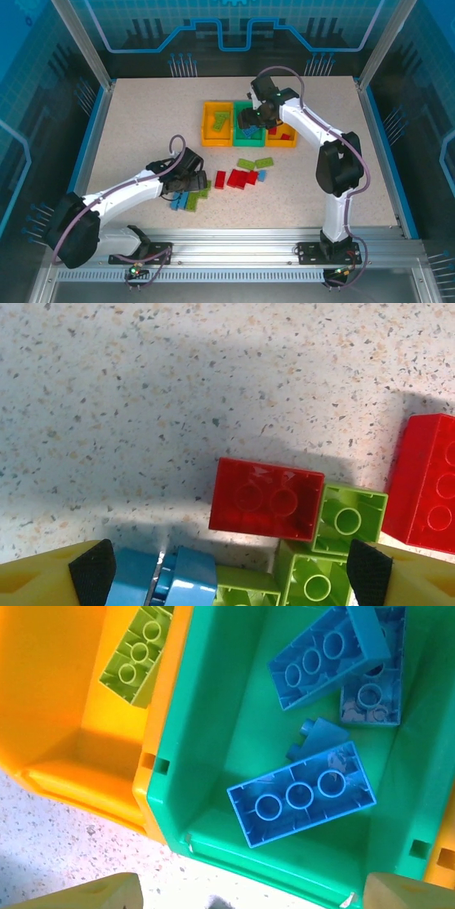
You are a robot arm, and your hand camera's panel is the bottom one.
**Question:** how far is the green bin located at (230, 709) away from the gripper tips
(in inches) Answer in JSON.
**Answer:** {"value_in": 4.8}

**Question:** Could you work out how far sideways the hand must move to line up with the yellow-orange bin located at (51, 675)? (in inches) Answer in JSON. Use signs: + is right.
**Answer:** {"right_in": -5.2}

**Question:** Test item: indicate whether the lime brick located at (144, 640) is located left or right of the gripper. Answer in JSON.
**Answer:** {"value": "left"}

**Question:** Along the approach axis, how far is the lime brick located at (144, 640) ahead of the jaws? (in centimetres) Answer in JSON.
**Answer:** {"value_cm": 16.0}

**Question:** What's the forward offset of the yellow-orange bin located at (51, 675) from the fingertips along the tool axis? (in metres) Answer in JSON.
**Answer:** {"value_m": 0.146}

